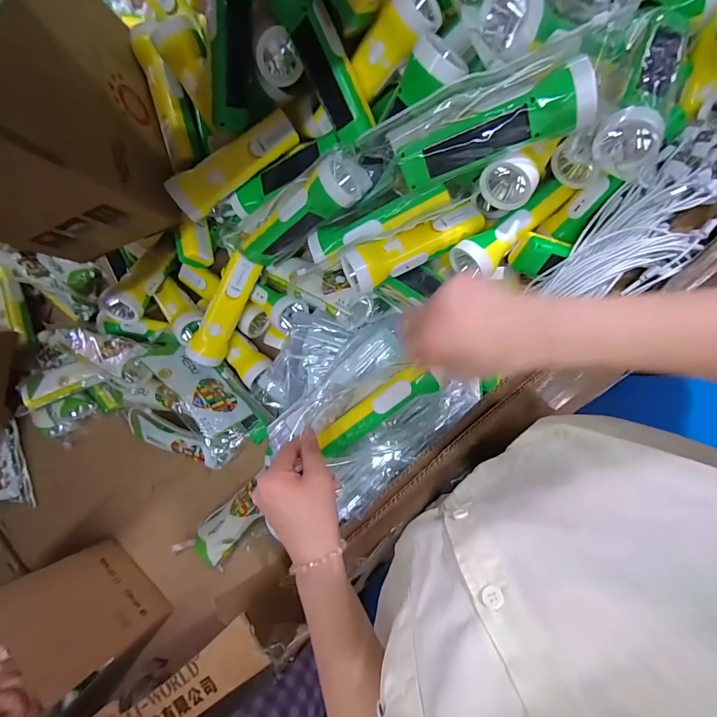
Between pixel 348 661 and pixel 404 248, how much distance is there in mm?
383

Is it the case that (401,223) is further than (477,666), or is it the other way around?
(401,223)

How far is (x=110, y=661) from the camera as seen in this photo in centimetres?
52.3

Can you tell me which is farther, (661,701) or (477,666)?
(477,666)

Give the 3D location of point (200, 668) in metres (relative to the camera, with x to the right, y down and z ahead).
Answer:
(-0.170, 0.337, 0.401)

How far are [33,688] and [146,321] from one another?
1.585 ft

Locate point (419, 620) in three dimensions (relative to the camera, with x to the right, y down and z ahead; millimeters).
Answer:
(39, 167, 229)

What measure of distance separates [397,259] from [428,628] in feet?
1.071

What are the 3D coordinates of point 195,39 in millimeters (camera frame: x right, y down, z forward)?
(-178, -352, 412)

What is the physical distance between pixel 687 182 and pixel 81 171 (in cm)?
60.1

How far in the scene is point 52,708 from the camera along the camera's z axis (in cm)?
46.0

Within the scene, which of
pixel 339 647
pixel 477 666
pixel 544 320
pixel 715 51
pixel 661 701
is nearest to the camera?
pixel 661 701

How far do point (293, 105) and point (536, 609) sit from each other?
21.24 inches

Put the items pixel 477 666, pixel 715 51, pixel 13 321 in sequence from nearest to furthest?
pixel 477 666 → pixel 715 51 → pixel 13 321

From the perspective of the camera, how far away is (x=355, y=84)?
0.382 m

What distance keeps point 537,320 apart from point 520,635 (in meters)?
0.190

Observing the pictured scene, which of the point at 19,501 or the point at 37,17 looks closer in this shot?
the point at 37,17

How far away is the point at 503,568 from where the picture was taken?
205 mm

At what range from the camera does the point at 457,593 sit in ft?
0.718

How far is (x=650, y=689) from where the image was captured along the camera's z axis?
136 mm

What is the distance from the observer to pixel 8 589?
0.501m

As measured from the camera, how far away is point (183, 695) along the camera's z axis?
40.2cm

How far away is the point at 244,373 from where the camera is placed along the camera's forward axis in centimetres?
56.2
